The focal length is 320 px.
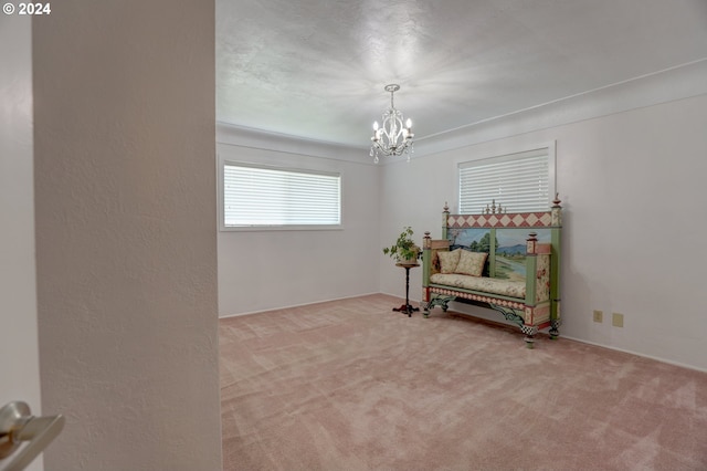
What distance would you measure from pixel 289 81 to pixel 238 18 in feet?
3.01

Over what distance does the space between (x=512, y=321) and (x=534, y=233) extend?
1.05m

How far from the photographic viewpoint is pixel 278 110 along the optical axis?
12.0 feet

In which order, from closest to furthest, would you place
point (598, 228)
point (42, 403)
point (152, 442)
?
1. point (42, 403)
2. point (152, 442)
3. point (598, 228)

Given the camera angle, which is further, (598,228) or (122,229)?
(598,228)

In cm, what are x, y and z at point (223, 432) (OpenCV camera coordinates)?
(-77, 117, 189)

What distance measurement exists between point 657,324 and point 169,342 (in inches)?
156

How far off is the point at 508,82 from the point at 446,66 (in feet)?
2.38

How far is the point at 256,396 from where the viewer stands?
7.55 feet

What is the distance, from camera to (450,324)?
13.1 feet

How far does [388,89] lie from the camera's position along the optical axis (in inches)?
122

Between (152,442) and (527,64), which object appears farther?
(527,64)

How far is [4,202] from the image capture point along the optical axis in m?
0.45

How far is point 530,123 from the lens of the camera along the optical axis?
150 inches

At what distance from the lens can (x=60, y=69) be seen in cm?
70

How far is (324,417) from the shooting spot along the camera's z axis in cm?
204

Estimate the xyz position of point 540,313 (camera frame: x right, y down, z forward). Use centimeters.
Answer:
(198, 82, 337)

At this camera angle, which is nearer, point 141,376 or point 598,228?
point 141,376

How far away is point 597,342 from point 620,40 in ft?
9.13

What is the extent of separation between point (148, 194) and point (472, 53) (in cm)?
252

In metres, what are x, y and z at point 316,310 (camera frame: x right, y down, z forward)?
(-0.55, 1.10, 4.71)

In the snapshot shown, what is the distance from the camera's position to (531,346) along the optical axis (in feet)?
10.7

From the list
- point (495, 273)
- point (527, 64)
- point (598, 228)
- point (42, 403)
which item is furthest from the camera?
point (495, 273)
